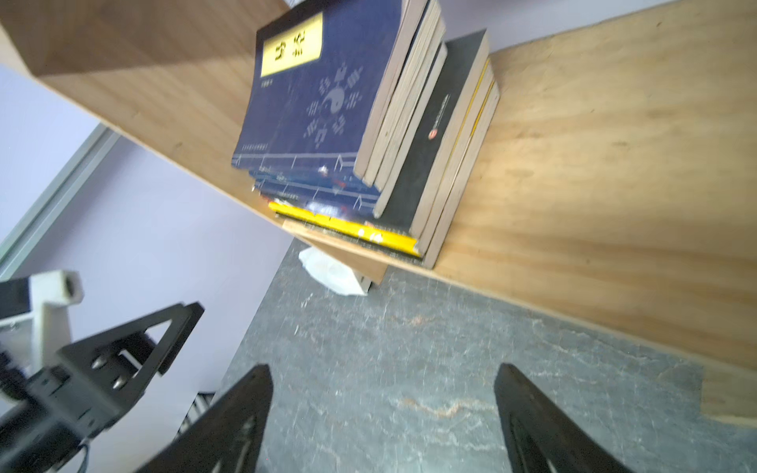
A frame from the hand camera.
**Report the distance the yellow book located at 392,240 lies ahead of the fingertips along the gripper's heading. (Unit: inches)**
3.7 inches

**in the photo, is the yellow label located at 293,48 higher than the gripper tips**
yes

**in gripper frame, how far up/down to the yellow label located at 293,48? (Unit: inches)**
up by 4.5 inches

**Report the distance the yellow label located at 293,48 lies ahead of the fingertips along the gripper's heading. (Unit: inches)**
8.2 inches

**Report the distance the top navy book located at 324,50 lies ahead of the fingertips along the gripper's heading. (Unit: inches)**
6.9 inches

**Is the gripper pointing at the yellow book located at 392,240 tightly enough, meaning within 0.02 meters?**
yes

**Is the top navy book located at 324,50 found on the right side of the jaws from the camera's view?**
no

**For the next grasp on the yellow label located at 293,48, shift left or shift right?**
left

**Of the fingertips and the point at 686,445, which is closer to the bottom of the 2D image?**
the point at 686,445

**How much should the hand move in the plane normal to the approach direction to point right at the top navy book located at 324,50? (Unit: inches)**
left by 1.6 inches, up by 4.3 inches

